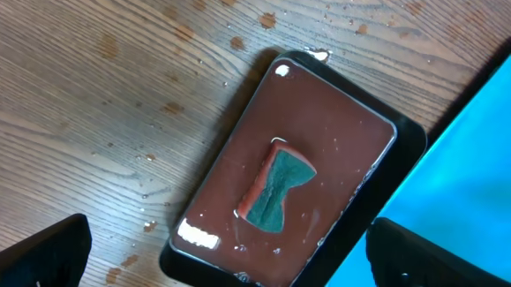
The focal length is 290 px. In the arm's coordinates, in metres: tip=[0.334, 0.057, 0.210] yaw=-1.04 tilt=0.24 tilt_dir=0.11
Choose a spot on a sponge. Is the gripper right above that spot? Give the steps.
Sponge: at (288, 170)
Going straight down, the gripper lands at: (209, 112)
Gap right in the image ≈ 0.087 m
Gap up in the image ≈ -0.064 m
Image right, in the arm's axes = (cos(yaw), sin(yaw)) = (cos(-1.04), sin(-1.04)) = (0.506, -0.862)
Image up, in the arm's axes = (-sin(yaw), cos(yaw)) = (0.862, 0.506)
Move = gap right × image right + gap up × image up = 0.087 × (0.506, -0.862) + (-0.064) × (0.862, 0.506) = (-0.011, -0.107) m
Goal = tip + move = (0.334, 0.057) + (-0.011, -0.107) = (0.323, -0.050) m
Length of the move = √((-0.011)² + (-0.107)²) = 0.108 m
Lined up (within 0.02 m)? 0.108 ≥ 0.02, so no
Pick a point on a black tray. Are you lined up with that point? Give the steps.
Black tray: at (182, 268)
Going straight down, the gripper lands at: (209, 112)
Gap right in the image ≈ -0.033 m
Gap up in the image ≈ -0.177 m
Image right, in the arm's axes = (cos(yaw), sin(yaw)) = (cos(-1.04), sin(-1.04)) = (0.506, -0.862)
Image up, in the arm's axes = (-sin(yaw), cos(yaw)) = (0.862, 0.506)
Move = gap right × image right + gap up × image up = -0.033 × (0.506, -0.862) + (-0.177) × (0.862, 0.506) = (-0.169, -0.061) m
Goal = tip + move = (0.334, 0.057) + (-0.169, -0.061) = (0.165, -0.004) m
Length of the move = √((-0.169)² + (-0.061)²) = 0.180 m
Lined up (within 0.02 m)? 0.180 ≥ 0.02, so no
